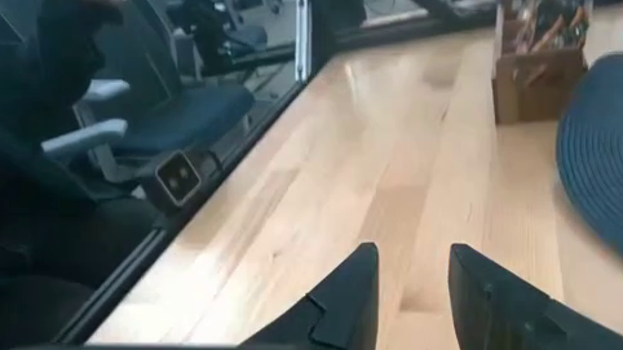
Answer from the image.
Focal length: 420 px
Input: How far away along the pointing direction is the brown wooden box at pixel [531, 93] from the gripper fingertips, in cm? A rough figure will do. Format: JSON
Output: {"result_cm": 30}
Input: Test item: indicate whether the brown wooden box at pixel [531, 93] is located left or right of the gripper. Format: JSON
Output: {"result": "right"}
